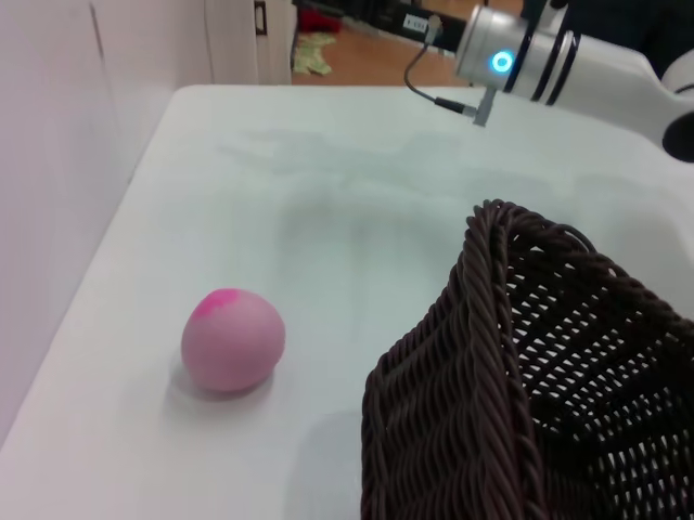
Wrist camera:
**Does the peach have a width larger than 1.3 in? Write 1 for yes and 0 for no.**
1

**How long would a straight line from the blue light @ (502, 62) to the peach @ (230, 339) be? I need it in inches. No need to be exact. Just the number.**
11

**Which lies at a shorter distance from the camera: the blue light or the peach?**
peach

